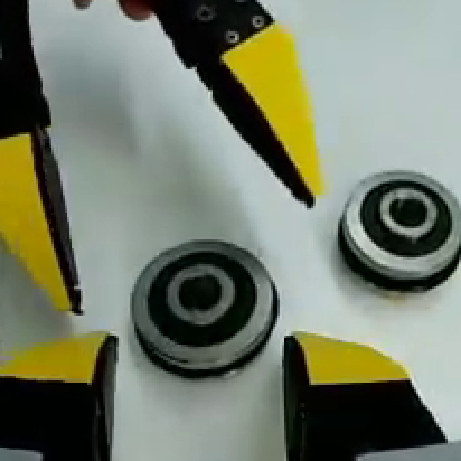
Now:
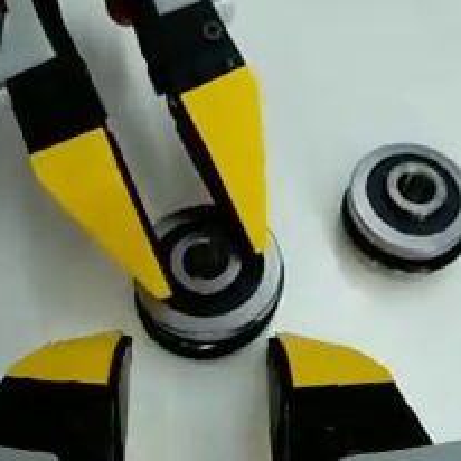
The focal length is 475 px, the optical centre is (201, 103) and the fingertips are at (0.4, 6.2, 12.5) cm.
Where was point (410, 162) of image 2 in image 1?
[401, 188]
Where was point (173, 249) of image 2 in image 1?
[170, 282]
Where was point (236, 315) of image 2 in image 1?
[230, 343]
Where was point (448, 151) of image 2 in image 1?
[438, 174]
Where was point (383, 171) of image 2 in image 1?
[376, 197]
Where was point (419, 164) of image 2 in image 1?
[410, 190]
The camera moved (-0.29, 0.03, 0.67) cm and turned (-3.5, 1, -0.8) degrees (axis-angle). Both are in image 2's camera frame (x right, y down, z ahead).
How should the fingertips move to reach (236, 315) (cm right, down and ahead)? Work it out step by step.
Same point in image 1: (230, 343)
Lens distortion: too large to triangulate
Estimated depth ≈ 11.6 cm
Right of the camera ≈ 0.9 cm
Down from the camera ≈ 5.6 cm
Offset = (right, down, depth) - fingertips = (0.9, 5.6, 11.6) - (0.4, 6.2, 12.5) = (0.5, -0.6, -0.9) cm
Is that point where the fingertips would close? yes
